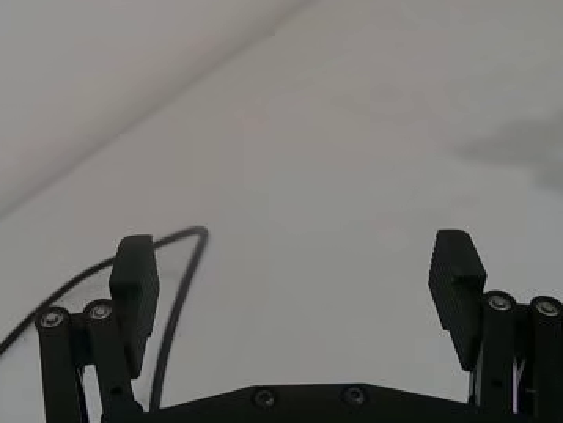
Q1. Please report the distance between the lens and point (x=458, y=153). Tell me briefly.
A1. Roughly 41.3 cm from the viewpoint.

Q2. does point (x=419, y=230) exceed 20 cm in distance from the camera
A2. Yes.

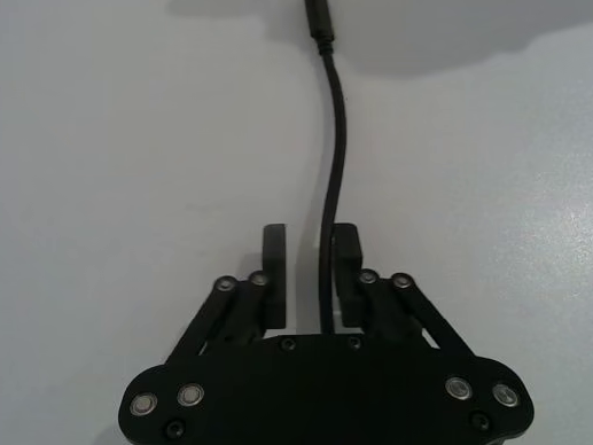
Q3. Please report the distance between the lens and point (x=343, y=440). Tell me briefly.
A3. Roughly 9.8 cm from the viewpoint.

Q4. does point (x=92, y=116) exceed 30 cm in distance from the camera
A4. No.

